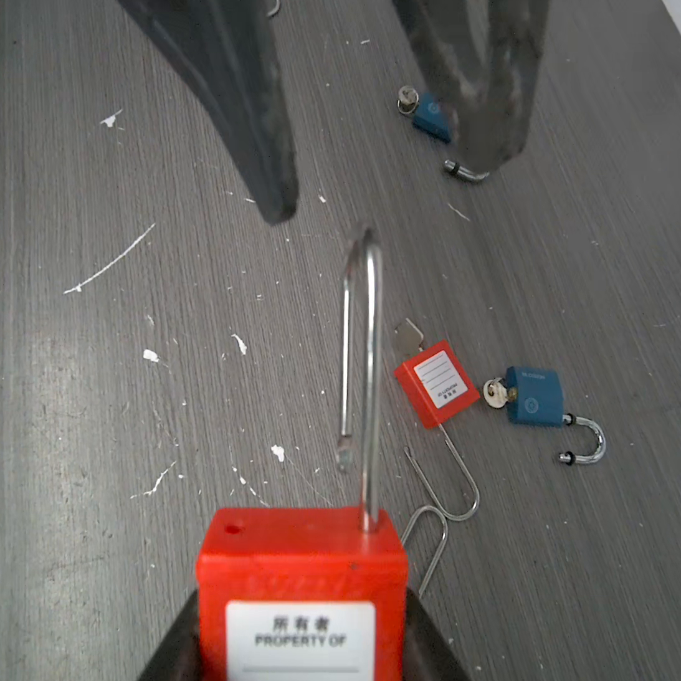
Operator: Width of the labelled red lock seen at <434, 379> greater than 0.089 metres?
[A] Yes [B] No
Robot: B
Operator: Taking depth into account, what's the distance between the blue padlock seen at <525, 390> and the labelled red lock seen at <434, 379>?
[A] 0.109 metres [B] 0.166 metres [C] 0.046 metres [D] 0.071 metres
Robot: D
